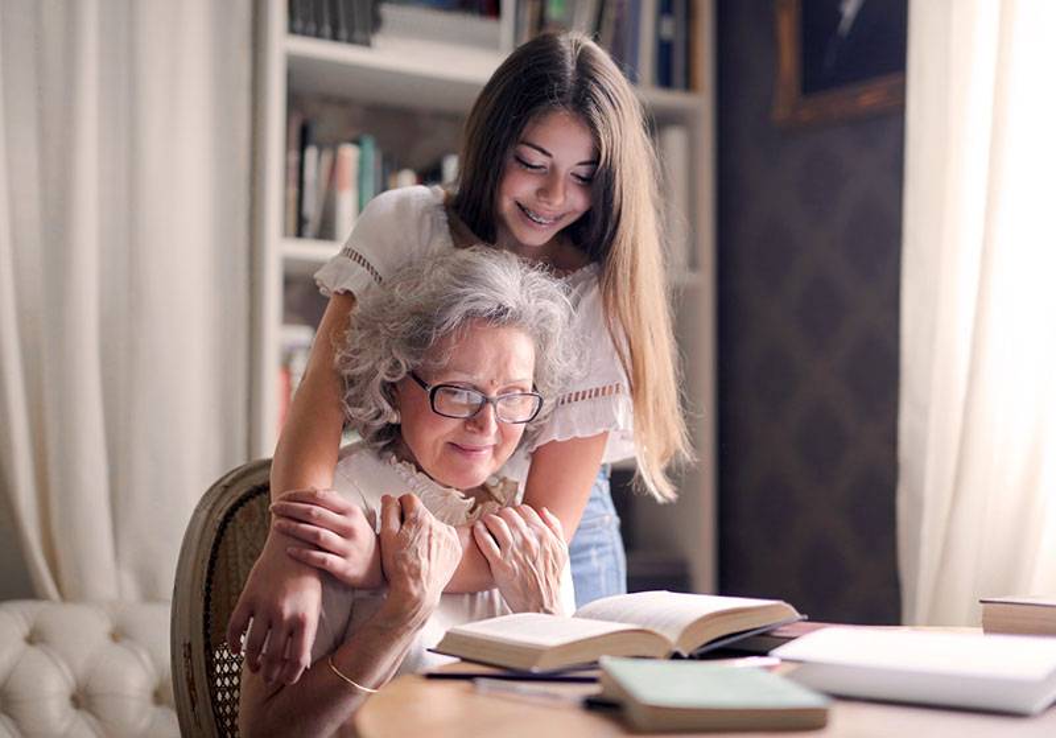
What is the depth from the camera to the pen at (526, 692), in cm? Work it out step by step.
Edge pixels: (474, 687), (592, 693)
Actual span across the view ≈ 10.1 cm
Apparent span = √((592 - 474)² + (693 - 687)²) = 118 px
Focal length ≈ 1240 px
Distance from the camera = focal length × actual span / apparent span = 1240 × 10.1 / 118 = 106.1 cm
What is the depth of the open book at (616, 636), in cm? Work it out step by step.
Edge pixels: (432, 650), (792, 608)
Actual span across the view ≈ 33.7 cm
Apparent span = √((792 - 432)² + (650 - 608)²) = 362 px
Distance from the camera = focal length × actual span / apparent span = 1240 × 33.7 / 362 = 115.4 cm
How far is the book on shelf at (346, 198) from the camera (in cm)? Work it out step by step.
Edge pixels: (345, 142), (343, 242)
Actual span across the view ≈ 22.7 cm
Apparent span = √((345 - 343)² + (242 - 142)²) = 100 px
Distance from the camera = focal length × actual span / apparent span = 1240 × 22.7 / 100 = 281.5 cm
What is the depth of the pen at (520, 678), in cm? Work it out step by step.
Edge pixels: (422, 675), (596, 679)
Actual span across the view ≈ 15.2 cm
Apparent span = √((596 - 422)² + (679 - 675)²) = 174 px
Distance from the camera = focal length × actual span / apparent span = 1240 × 15.2 / 174 = 108.3 cm
